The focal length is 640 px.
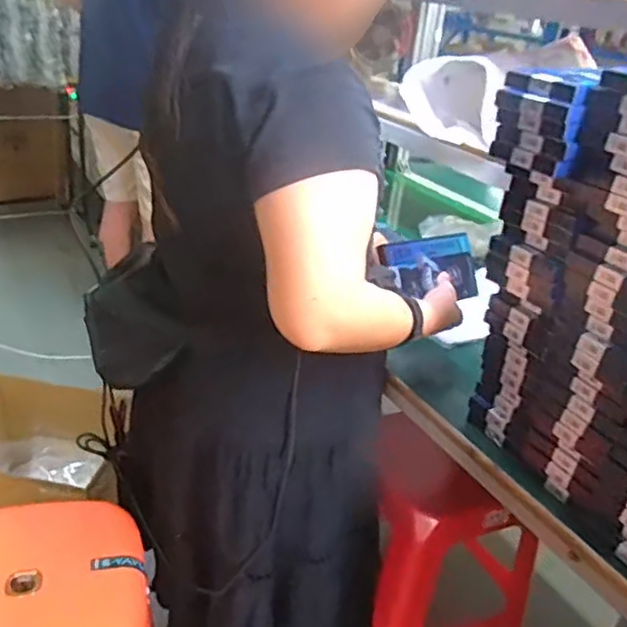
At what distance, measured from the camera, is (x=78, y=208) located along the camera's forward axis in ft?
8.797

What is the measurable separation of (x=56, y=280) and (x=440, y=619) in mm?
2157

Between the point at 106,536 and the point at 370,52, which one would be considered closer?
the point at 106,536

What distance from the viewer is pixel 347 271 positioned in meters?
0.631

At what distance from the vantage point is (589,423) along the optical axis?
0.634m

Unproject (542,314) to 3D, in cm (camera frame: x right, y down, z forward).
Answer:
(24.2, 0.1, 67.4)

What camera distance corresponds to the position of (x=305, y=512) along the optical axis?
806 mm

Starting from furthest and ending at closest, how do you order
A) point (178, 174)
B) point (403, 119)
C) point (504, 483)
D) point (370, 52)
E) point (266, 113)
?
point (370, 52)
point (403, 119)
point (504, 483)
point (178, 174)
point (266, 113)

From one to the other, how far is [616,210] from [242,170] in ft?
1.152

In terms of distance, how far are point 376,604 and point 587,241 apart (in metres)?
0.748

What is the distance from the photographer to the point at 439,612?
1.246 meters

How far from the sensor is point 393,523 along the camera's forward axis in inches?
41.73

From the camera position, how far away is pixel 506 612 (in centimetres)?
126.4

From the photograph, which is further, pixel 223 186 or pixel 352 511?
pixel 352 511

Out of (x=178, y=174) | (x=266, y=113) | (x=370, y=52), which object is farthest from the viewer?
(x=370, y=52)

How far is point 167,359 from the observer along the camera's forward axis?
750mm

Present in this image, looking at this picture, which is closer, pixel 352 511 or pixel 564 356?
pixel 564 356

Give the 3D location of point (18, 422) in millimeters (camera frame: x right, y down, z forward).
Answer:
(-637, 237, 1381)

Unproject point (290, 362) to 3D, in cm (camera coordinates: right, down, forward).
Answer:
(-2.6, 5.6, 72.4)

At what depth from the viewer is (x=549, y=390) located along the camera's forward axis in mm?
673

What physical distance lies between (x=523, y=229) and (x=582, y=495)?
0.285 m

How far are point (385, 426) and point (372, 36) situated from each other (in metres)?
0.881

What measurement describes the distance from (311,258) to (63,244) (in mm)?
2421
